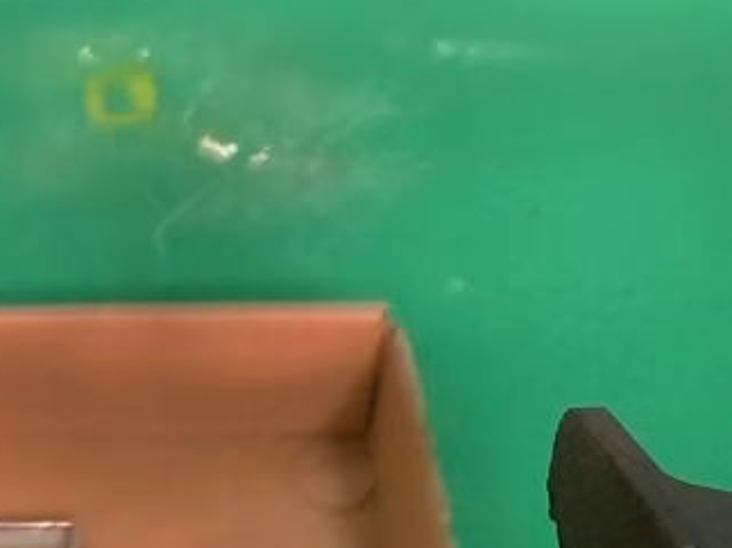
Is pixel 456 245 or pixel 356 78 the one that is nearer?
pixel 456 245

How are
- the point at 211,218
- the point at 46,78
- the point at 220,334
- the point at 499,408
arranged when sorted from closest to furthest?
1. the point at 220,334
2. the point at 499,408
3. the point at 211,218
4. the point at 46,78

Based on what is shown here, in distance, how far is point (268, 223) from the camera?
0.40 meters

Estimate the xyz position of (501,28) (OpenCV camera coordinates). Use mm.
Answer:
(62, -118, 516)

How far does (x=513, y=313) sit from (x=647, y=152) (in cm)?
12.1

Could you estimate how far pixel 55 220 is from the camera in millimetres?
381

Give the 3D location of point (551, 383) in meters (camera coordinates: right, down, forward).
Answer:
(0.061, 0.038, 0.353)

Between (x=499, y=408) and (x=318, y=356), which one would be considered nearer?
(x=318, y=356)

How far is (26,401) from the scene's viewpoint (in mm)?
286

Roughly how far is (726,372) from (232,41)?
0.26m

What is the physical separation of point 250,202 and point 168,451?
5.16 inches

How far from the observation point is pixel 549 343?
367 millimetres

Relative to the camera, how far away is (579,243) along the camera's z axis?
1.338 feet

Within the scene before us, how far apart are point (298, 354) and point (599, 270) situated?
15.2 cm

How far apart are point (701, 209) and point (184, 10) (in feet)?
0.84

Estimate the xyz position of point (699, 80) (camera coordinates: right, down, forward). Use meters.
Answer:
(0.147, -0.087, 0.499)

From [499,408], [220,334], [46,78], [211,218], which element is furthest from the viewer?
[46,78]

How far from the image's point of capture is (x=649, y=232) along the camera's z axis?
0.42 m

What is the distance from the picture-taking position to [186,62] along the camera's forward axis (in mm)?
467

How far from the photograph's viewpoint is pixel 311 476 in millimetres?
306

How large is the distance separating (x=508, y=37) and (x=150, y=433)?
29.4 centimetres

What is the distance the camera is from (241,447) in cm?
30.9

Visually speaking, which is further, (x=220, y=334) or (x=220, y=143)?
(x=220, y=143)
